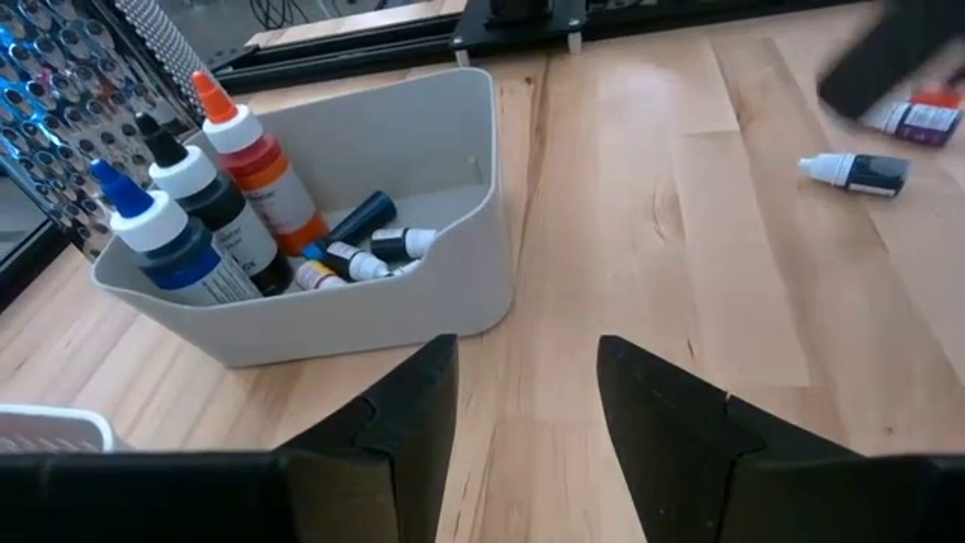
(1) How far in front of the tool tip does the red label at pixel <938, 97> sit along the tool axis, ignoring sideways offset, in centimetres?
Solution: About 20.4 centimetres along the axis.
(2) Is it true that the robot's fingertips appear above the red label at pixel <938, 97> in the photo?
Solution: No.
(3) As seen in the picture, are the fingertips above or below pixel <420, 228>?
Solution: In the picture, the fingertips are below pixel <420, 228>.
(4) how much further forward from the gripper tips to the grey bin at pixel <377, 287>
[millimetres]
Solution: 107 millimetres or so.
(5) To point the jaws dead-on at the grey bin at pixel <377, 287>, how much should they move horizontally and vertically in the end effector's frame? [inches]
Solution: Go 2.3 inches left and 0.9 inches down.
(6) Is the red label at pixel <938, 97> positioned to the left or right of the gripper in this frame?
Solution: Right, no doubt.
